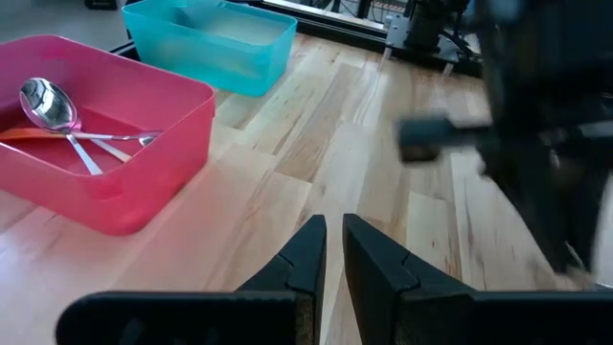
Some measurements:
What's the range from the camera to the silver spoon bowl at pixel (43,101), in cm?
25.7 cm
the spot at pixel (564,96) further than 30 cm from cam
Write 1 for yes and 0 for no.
0
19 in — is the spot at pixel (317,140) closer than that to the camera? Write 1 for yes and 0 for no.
1
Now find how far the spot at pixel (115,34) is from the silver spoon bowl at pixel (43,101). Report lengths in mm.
2716 mm
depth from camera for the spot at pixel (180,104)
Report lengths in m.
0.275 m
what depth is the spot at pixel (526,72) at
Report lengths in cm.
17.9 cm
